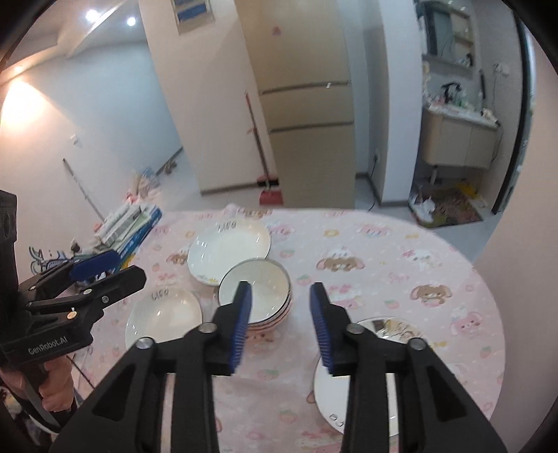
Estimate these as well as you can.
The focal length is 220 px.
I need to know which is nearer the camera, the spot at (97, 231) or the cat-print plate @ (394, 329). It looks like the cat-print plate @ (394, 329) is nearer.
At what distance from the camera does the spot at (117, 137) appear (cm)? I'd say 202.1 centimeters.
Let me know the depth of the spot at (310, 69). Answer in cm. That's 87.3 centimeters.
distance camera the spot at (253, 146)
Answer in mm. About 1705 millimeters.
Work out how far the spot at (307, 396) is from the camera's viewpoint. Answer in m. Roughly 0.254 meters from the viewpoint.
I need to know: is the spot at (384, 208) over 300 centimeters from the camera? No.
